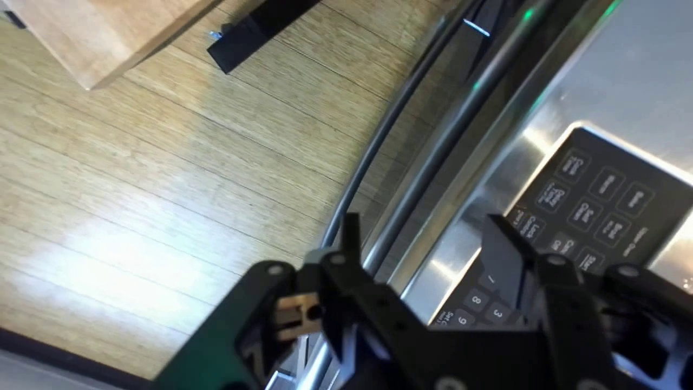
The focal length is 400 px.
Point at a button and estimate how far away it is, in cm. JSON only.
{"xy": [605, 186], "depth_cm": 25.3}
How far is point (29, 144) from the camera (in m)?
1.08
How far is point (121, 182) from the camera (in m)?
1.14
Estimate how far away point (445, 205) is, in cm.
28.8
